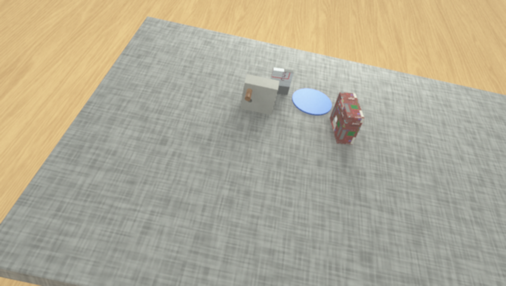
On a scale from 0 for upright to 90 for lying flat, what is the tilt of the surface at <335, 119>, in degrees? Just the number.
0
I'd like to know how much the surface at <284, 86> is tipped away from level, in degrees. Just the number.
90
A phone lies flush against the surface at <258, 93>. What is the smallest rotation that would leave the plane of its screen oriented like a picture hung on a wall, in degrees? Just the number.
0
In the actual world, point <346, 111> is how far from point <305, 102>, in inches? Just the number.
5
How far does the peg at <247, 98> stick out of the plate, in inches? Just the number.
1
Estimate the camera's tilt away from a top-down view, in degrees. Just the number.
46
